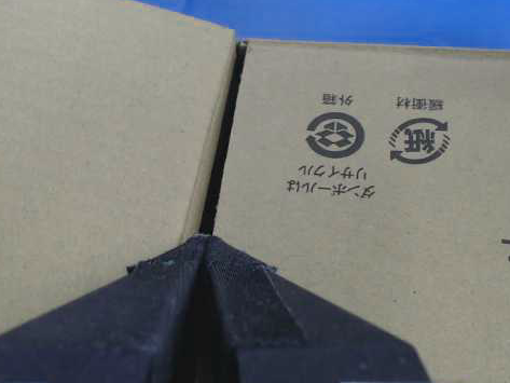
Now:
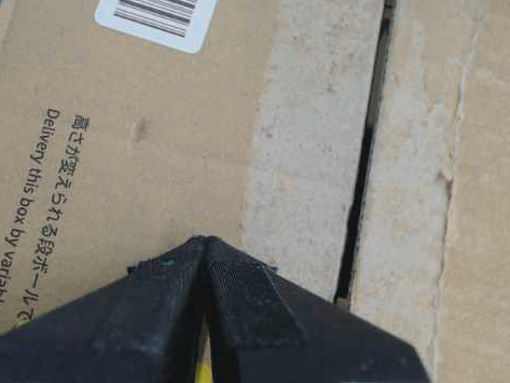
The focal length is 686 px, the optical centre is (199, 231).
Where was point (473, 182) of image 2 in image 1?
out of view
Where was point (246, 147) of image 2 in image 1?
out of view
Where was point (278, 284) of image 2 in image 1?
on the gripper
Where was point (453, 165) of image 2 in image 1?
out of view
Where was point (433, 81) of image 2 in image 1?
out of view
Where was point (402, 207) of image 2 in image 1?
out of view
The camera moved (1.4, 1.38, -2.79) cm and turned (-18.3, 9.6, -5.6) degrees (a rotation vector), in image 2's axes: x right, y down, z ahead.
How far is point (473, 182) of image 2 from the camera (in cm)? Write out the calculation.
Same point in image 1: out of view, so can't triangulate
Depth ≈ 19.6 cm
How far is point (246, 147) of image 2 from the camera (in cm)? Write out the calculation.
Same point in image 1: out of view, so can't triangulate
Depth ≈ 19.0 cm
